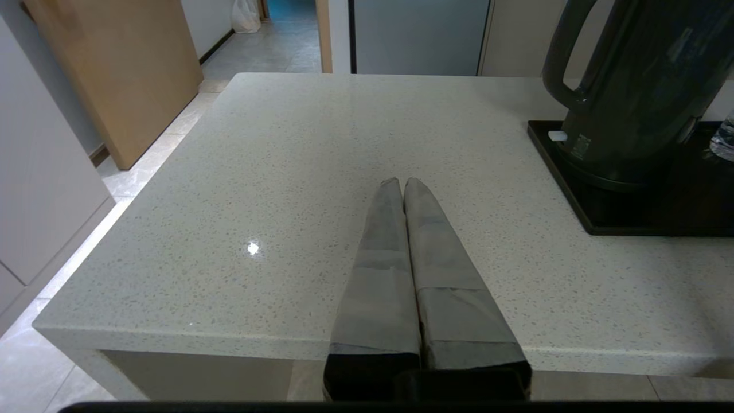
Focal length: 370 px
1. What depth would a depth sensor at the camera report for the kettle located at x=636, y=86? [centimetres]
40.0
2. what depth is point x=154, y=302 at
[centimetres]
36.3
3. Depth of point x=64, y=364 from the viewer? [centimetres]
124.7
4. Work out how far point x=505, y=131 is from the camera's viewpoint. [centimetres]
59.5
5. How far off is point x=62, y=211 from whoever took this picture? [centimetres]
155.9
6. how far away is point x=549, y=328 from the camera in this shot
[centimetres]
33.5
